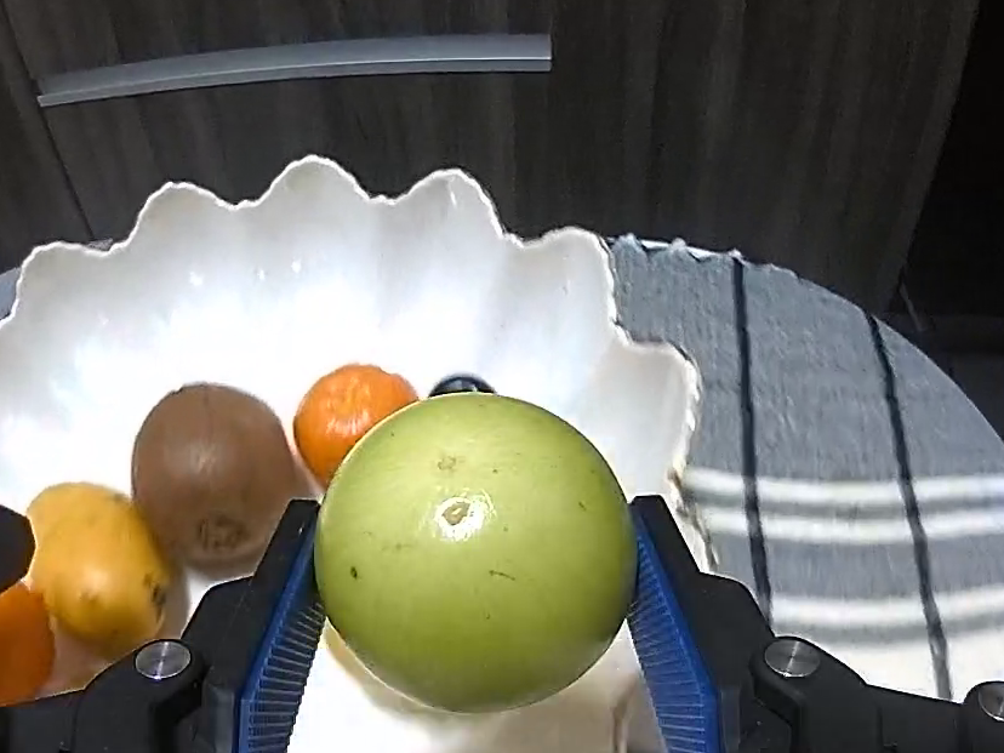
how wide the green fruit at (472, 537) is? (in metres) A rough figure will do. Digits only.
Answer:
0.04
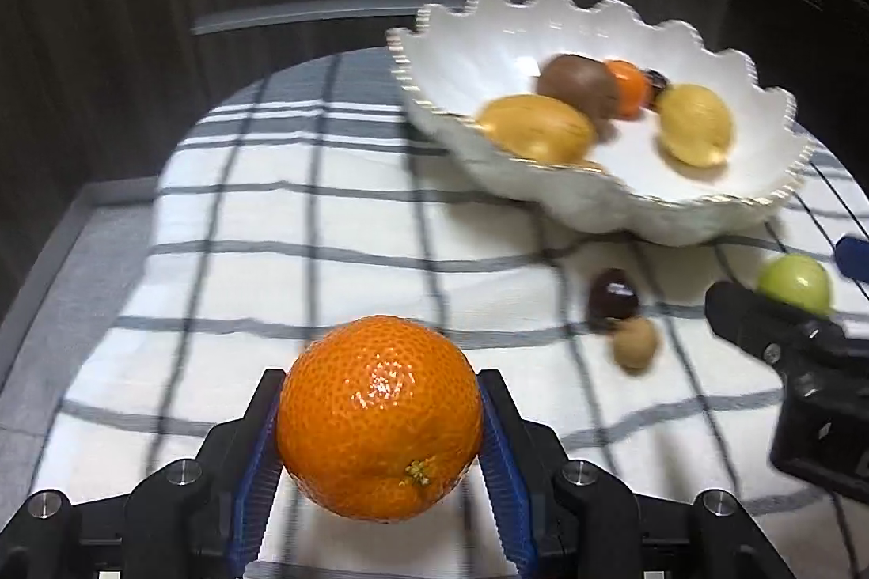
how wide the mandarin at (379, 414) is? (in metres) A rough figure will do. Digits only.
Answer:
0.04
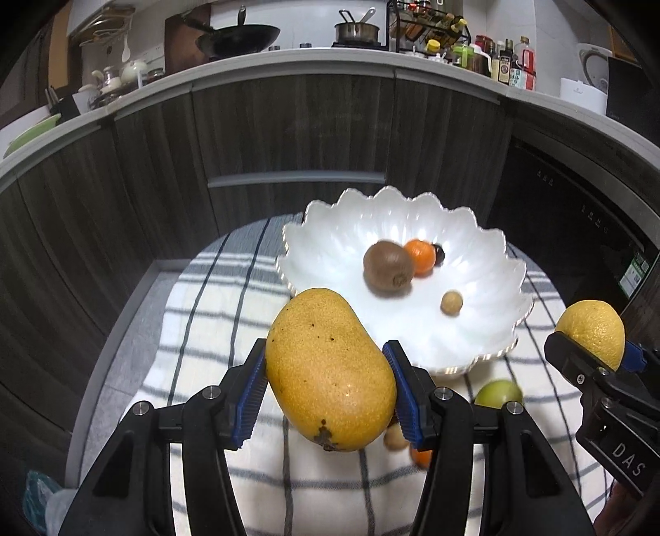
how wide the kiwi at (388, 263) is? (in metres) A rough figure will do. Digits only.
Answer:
0.06
